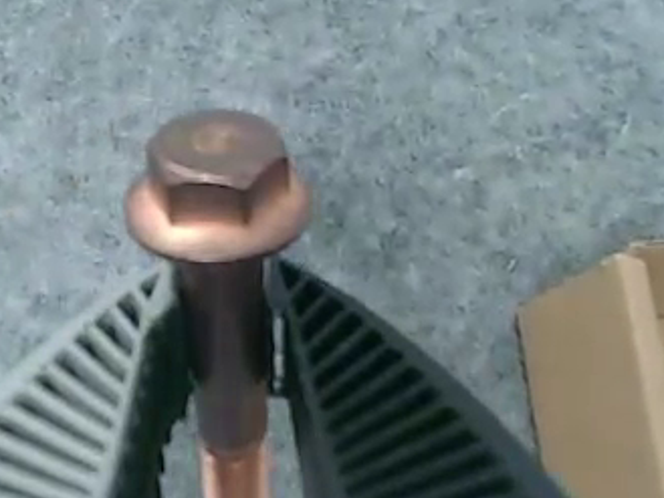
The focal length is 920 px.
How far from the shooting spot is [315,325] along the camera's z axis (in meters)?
0.117

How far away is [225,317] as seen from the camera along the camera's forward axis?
116 millimetres

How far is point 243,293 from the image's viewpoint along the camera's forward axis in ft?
0.372

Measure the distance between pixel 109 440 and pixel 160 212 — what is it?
0.026 meters

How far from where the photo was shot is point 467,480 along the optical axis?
90 mm

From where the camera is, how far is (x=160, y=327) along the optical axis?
0.115 m

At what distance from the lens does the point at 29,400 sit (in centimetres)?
10.0

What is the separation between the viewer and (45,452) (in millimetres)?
95

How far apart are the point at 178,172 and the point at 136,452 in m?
0.031

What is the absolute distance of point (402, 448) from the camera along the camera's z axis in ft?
0.310

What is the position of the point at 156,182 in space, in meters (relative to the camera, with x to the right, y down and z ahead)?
(-0.020, -0.008, 0.105)

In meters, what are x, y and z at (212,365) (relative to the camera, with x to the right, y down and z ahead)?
(-0.016, 0.015, 0.122)

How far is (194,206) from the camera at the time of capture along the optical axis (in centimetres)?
10.3

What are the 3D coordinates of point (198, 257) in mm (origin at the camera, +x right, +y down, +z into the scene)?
(-15, 1, 105)

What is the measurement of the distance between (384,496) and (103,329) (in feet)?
0.141
